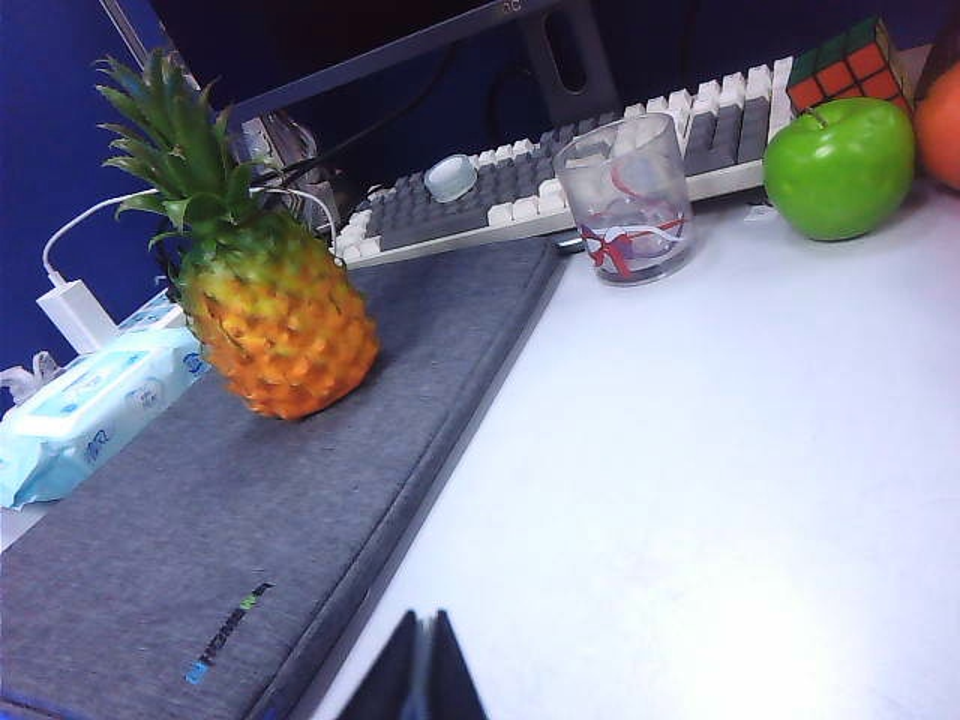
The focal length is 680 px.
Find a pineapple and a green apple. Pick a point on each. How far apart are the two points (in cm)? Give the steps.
Pineapple: at (278, 318), depth ~ 40.4 cm
Green apple: at (837, 168), depth ~ 38.2 cm
Gap in the image plane ~ 32.9 cm
Depth gap = 40.4 - 38.2 = 2.2 cm
Total distance = sqrt(gap in the image plane**2 + depth gap**2) = sqrt(32.9**2 + 2.2**2) = 33.0 cm
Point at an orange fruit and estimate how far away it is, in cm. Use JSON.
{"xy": [938, 111], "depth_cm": 37.5}
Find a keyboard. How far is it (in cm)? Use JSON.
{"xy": [725, 123], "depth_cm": 50.1}
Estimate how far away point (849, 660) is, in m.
0.217
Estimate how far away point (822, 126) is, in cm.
39.3
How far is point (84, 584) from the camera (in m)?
0.368
